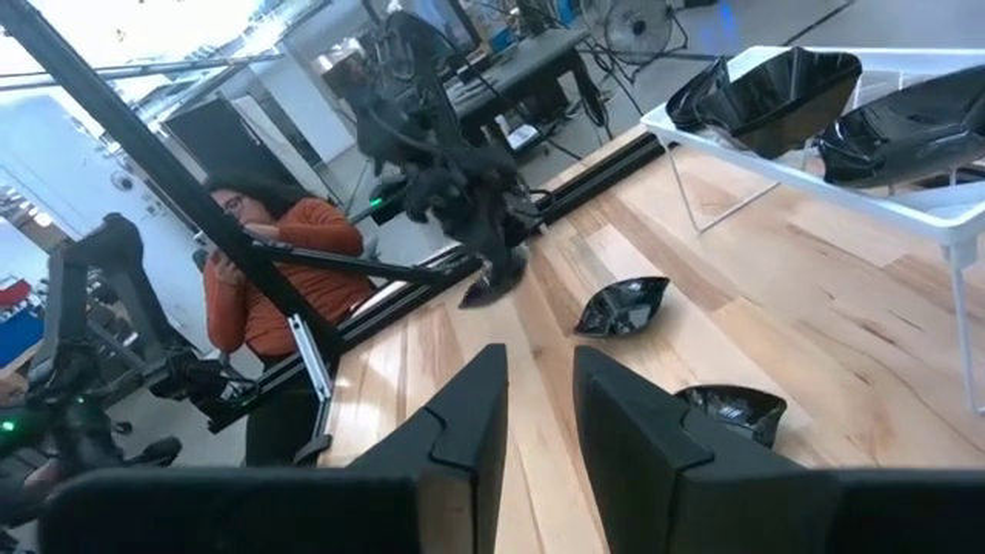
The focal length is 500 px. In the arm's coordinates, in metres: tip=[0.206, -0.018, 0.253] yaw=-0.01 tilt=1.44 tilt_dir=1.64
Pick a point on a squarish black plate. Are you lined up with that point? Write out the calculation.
Squarish black plate: at (911, 136)
Where the gripper would land if lowered straight down: below the image
Offset right in the image ≈ 0.183 m
Offset up in the image ≈ 0.178 m
Image right, in the arm's axes = (cos(yaw), sin(yaw)) = (cos(-0.01), sin(-0.01)) = (1.000, -0.010)
Image up, in the arm's axes = (-sin(yaw), cos(yaw)) = (0.010, 1.000)
Move = offset right × image right + offset up × image up = 0.183 × (1.000, -0.010) + 0.178 × (0.010, 1.000) = (0.185, 0.176) m
Goal = tip + move = (0.206, -0.018) + (0.185, 0.176) = (0.391, 0.158) m
Length of the move = √(0.185² + 0.176²) = 0.255 m
Lined up (within 0.02 m)? 0.255 ≥ 0.02, so no
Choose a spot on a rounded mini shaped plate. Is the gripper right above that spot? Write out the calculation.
Rounded mini shaped plate: at (624, 305)
Where the gripper would land if lowered straight down: below the image
Offset right in the image ≈ 0.002 m
Offset up in the image ≈ 0.343 m
Image right, in the arm's axes = (cos(yaw), sin(yaw)) = (cos(-0.01), sin(-0.01)) = (1.000, -0.010)
Image up, in the arm's axes = (-sin(yaw), cos(yaw)) = (0.010, 1.000)
Move = offset right × image right + offset up × image up = 0.002 × (1.000, -0.010) + 0.343 × (0.010, 1.000) = (0.005, 0.343) m
Goal = tip + move = (0.206, -0.018) + (0.005, 0.343) = (0.211, 0.325) m
Length of the move = √(0.005² + 0.343²) = 0.343 m
Lined up (within 0.02 m)? 0.343 ≥ 0.02, so no
